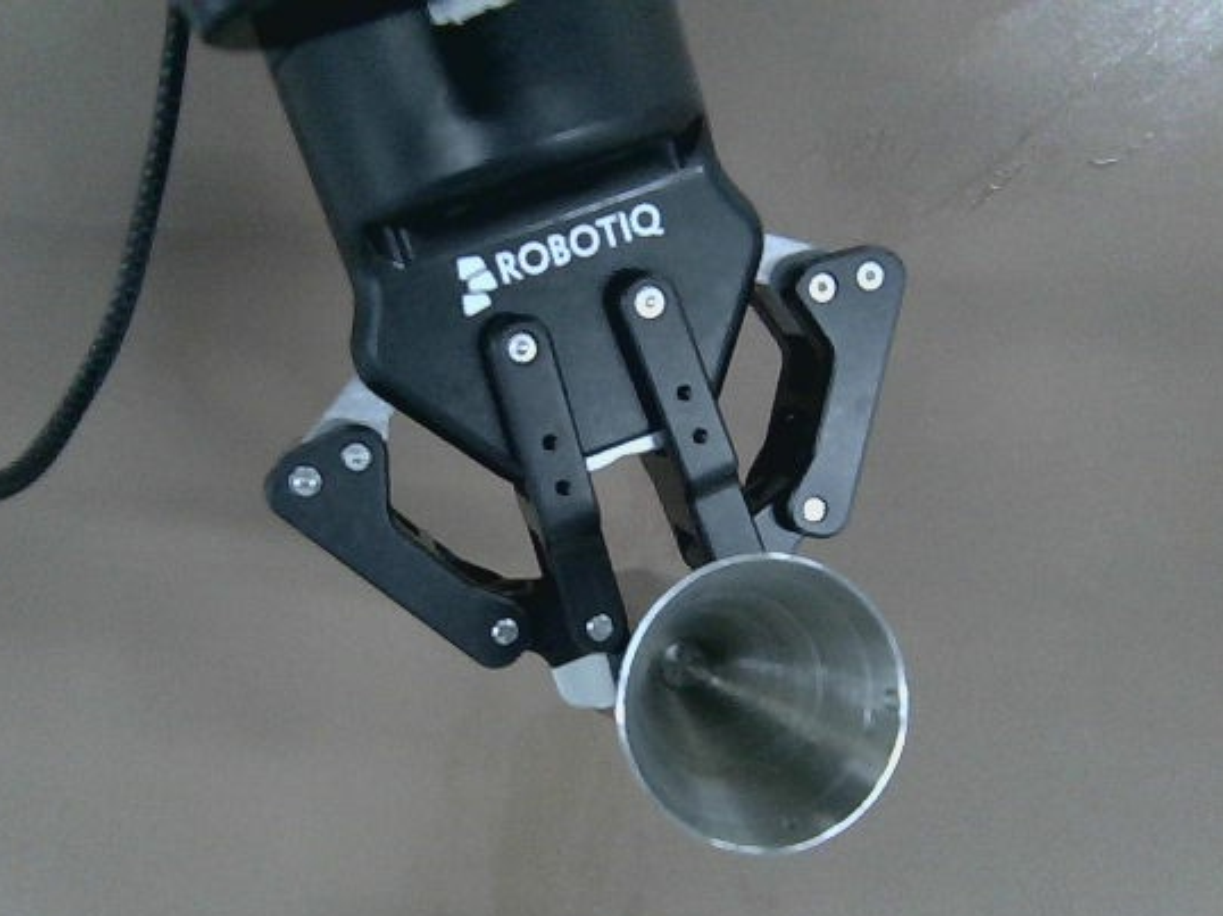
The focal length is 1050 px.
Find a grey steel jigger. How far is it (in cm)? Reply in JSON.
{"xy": [762, 680], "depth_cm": 20.3}
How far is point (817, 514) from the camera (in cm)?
20.4
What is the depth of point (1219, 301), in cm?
40.5
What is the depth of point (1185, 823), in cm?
36.8
